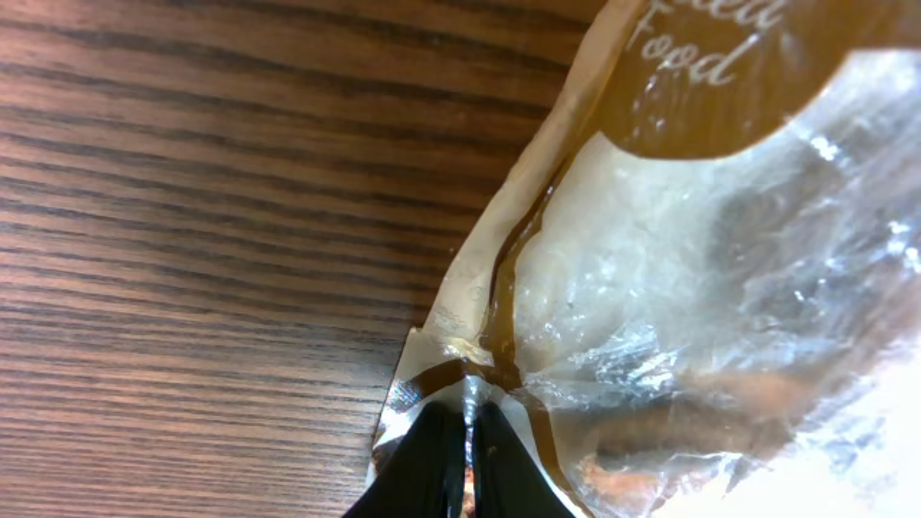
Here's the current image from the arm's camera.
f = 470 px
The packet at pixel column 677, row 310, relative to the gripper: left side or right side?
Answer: Right.
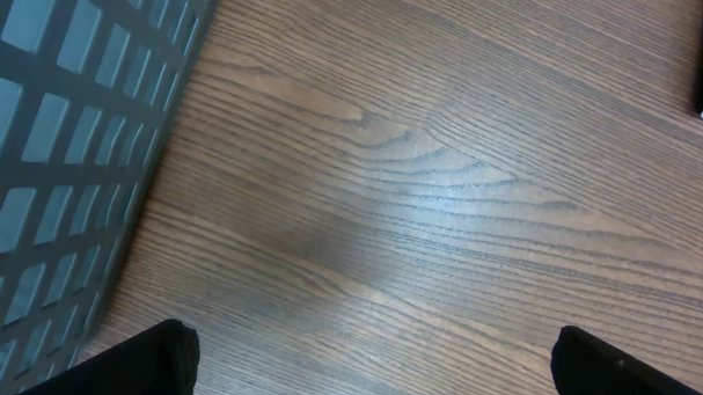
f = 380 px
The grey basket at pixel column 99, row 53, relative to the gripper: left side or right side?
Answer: Left.
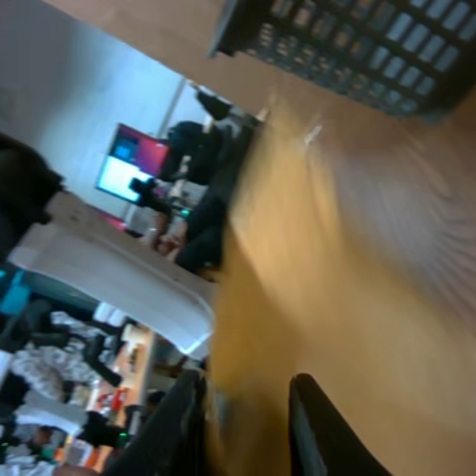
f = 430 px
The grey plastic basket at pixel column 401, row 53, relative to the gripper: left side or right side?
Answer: Right.
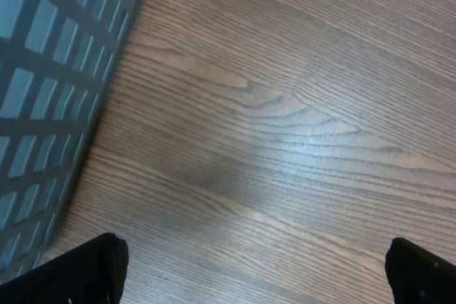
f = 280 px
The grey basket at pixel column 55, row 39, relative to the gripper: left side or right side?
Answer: Left.
